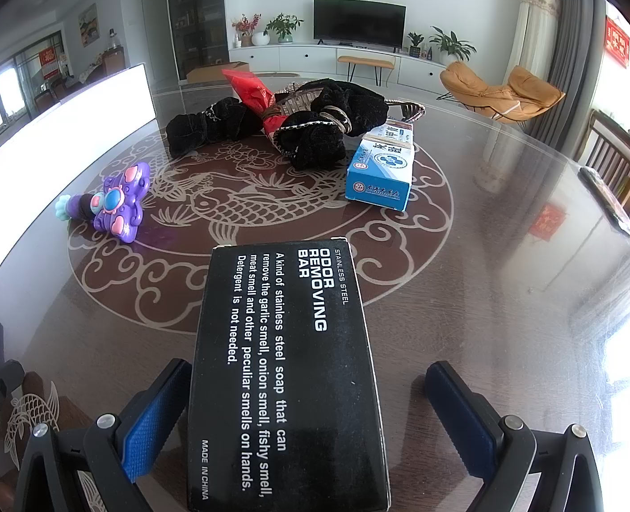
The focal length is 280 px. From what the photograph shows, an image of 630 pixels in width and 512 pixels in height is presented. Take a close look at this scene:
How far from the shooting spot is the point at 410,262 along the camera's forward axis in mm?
154

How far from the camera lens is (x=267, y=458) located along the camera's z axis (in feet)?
0.196

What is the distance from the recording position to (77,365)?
0.331ft

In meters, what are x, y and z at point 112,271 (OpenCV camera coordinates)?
(-0.132, 0.007, 0.145)

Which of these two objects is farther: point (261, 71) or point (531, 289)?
point (261, 71)

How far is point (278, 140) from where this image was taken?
0.706ft

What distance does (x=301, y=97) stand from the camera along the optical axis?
23.1 centimetres

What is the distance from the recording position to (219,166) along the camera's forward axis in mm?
222

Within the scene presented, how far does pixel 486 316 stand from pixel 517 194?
0.173 m

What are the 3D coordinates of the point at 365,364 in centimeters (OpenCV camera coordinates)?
(1.6, 3.3, 8.0)

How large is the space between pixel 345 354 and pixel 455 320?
80 millimetres

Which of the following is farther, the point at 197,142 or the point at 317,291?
the point at 197,142

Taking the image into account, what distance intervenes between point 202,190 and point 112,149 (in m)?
0.232

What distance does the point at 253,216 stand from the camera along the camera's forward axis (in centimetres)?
17.7

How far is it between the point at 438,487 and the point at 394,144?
22.3 centimetres

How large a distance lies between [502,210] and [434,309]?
140 millimetres

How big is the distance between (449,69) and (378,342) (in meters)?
2.205

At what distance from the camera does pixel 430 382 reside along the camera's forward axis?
10.0cm

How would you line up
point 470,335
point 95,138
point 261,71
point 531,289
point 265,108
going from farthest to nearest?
point 261,71
point 95,138
point 265,108
point 531,289
point 470,335

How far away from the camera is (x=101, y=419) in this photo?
54mm

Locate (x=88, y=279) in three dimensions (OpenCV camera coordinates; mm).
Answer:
(-153, 12, 140)

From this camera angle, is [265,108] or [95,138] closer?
[265,108]

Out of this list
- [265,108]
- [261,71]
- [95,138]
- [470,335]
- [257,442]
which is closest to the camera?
[257,442]
